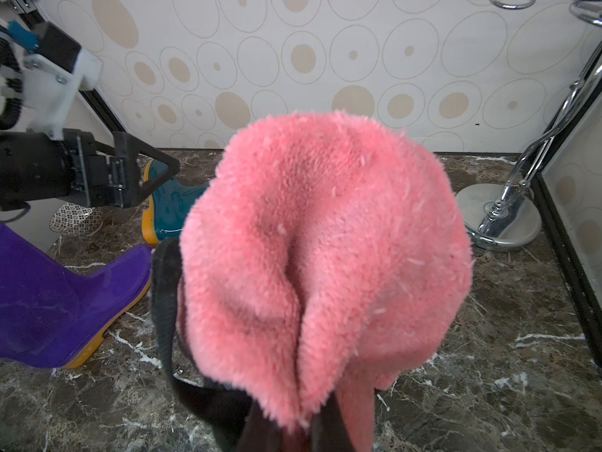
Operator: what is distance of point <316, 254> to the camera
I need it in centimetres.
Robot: 7.4 cm
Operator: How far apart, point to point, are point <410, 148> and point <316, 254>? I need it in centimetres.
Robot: 4.2 cm
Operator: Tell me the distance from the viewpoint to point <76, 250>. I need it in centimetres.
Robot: 62.4 cm
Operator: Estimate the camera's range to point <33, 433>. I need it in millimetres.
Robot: 401 mm
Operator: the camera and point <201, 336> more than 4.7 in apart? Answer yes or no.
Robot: no
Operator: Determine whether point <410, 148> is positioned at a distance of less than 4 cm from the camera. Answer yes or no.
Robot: no
